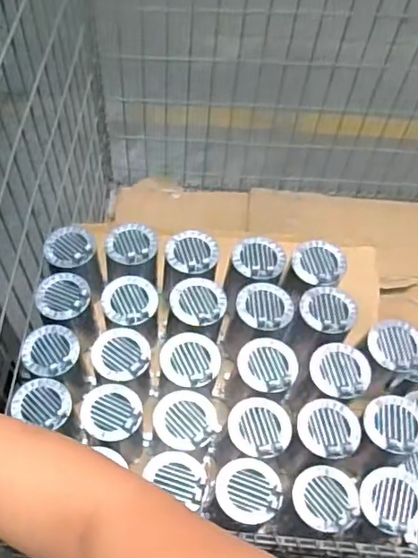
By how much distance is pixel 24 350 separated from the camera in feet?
2.622

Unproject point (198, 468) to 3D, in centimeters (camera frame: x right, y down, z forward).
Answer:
(-1.4, 25.6, 70.6)

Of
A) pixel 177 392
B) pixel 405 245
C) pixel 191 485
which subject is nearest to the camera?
pixel 191 485

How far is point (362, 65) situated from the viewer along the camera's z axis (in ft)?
4.240

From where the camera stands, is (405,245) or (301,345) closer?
(301,345)

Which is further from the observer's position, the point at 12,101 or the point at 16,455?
the point at 12,101

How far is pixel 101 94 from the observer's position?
1318mm

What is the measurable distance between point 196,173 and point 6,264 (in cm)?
83.7

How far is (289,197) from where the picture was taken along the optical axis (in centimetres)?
150.8

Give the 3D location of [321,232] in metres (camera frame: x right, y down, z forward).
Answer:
(0.267, -0.097, 1.438)

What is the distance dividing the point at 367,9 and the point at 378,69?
5.16 inches

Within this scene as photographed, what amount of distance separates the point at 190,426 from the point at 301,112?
0.882 meters

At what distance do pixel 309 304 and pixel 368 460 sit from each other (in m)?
0.256

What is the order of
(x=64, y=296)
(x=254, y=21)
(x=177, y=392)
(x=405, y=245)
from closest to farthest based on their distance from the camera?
(x=177, y=392) < (x=64, y=296) < (x=254, y=21) < (x=405, y=245)

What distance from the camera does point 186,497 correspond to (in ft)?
2.232

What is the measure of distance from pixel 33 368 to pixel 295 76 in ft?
2.866

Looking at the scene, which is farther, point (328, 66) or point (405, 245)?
point (405, 245)

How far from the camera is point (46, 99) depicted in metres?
0.928

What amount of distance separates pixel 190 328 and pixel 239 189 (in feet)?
2.553

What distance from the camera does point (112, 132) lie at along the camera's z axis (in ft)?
4.633

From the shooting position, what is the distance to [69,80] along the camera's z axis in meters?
1.051

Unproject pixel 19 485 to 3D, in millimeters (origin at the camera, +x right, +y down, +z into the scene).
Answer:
(-119, 129, 315)

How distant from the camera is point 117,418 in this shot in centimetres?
74.7
